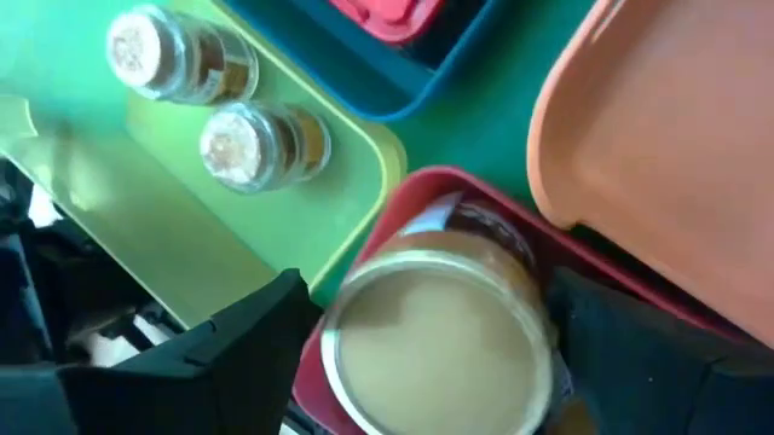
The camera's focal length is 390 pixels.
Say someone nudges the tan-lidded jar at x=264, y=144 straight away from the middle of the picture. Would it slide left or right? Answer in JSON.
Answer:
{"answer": "left"}
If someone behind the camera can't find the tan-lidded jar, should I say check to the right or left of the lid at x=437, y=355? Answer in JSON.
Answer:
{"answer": "left"}
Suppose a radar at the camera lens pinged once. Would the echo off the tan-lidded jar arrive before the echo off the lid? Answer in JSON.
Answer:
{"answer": "no"}
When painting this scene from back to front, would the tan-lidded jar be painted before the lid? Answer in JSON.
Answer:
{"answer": "yes"}
